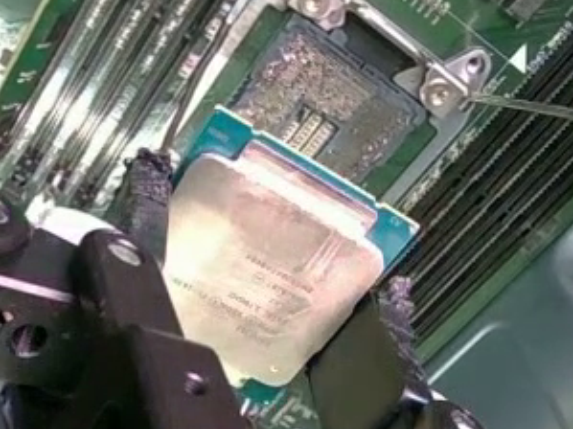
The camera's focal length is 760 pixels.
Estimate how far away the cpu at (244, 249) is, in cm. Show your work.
Physical size: about 4.2 cm
Edges: (169, 202), (349, 315)
Size in pixels = sqrt((349 - 169)^2 + (315 - 202)^2) = 213 px
Depth = focal length * physical size / size in pixels = 760 * 4.2 / 213 = 15.0 cm
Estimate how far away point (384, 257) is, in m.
0.145
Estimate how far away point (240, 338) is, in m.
0.153
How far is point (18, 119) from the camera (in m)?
0.232
